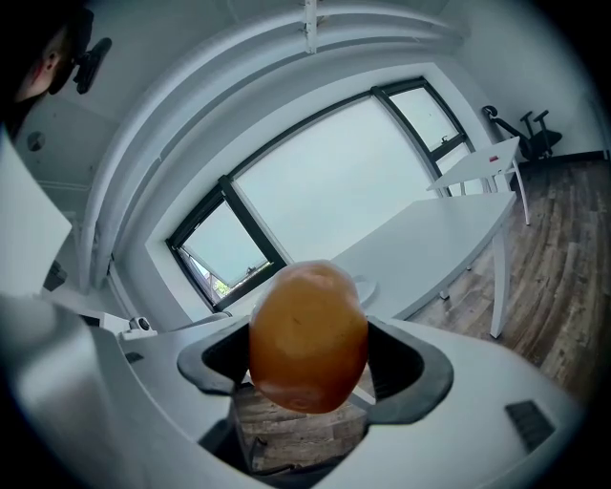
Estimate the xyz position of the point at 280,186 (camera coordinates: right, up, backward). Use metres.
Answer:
(-0.231, 0.451, -1.125)

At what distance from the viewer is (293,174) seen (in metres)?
1.111

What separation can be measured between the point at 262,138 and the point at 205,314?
1590 mm

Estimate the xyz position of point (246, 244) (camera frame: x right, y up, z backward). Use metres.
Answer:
(-0.589, -0.029, -1.315)

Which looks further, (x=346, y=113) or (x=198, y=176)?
(x=346, y=113)

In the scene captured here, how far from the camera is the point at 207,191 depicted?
105.2 centimetres

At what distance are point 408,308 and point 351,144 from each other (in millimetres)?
1278

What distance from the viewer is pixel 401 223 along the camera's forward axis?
24.92 inches

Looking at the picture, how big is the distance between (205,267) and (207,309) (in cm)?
44.3

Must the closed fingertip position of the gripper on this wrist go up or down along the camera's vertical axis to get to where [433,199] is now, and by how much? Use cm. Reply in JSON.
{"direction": "up", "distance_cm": 27.5}

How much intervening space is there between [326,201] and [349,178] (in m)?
0.280

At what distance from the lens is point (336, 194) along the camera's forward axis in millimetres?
1129

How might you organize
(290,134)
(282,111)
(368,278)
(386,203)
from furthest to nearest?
(386,203) > (290,134) > (282,111) > (368,278)

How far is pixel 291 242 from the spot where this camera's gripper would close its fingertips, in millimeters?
1088

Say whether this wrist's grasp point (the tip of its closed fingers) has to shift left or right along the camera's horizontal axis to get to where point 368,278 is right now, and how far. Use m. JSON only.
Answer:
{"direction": "right", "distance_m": 0.192}

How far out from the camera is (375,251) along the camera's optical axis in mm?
565

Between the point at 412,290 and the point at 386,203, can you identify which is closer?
the point at 412,290

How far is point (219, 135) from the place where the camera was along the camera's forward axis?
75.2 centimetres

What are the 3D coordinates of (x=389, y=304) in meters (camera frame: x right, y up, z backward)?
(0.181, -0.140, -0.287)

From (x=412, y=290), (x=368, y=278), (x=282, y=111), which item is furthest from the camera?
(x=282, y=111)

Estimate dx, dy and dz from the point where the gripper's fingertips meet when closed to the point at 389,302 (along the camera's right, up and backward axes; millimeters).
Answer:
(192, -84, -183)

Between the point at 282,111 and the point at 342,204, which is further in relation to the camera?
the point at 342,204

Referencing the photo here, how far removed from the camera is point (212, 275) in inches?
55.30

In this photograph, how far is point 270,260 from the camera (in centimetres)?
112.3

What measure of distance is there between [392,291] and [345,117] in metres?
1.425

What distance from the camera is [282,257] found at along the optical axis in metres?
1.119

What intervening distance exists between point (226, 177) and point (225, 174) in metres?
0.031
